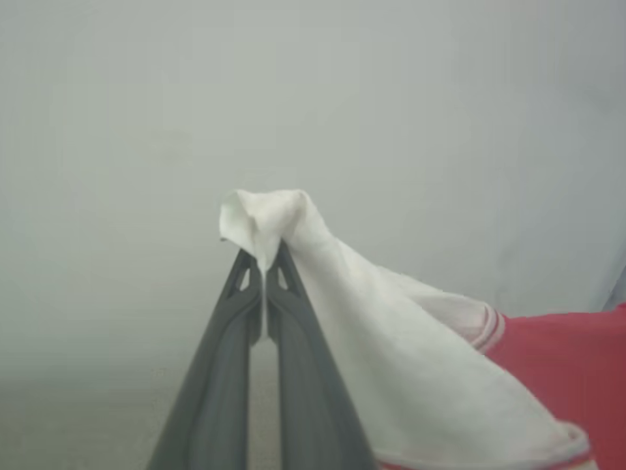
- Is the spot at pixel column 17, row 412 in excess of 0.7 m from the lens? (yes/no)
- No.
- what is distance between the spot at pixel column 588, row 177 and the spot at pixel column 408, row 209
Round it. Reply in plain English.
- The spot at pixel column 408, row 209 lies at a distance from the spot at pixel column 588, row 177 of about 0.47 m.
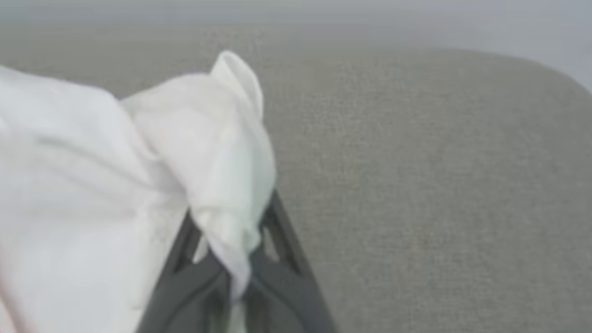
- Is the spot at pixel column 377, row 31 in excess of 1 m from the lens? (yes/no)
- No.
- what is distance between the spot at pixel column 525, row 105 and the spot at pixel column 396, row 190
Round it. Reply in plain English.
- The spot at pixel column 396, row 190 lies at a distance from the spot at pixel column 525, row 105 of about 0.14 m.
